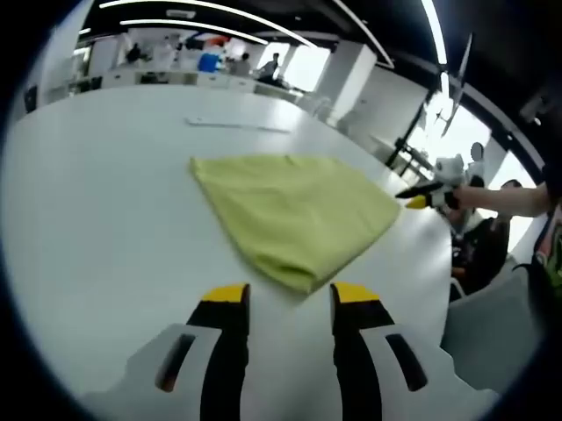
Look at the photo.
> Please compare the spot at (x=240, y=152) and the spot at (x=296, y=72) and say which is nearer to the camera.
the spot at (x=240, y=152)
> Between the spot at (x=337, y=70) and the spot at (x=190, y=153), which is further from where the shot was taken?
the spot at (x=337, y=70)
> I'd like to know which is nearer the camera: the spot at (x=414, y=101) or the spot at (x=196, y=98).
the spot at (x=196, y=98)
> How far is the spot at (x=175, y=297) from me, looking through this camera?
4.1 in
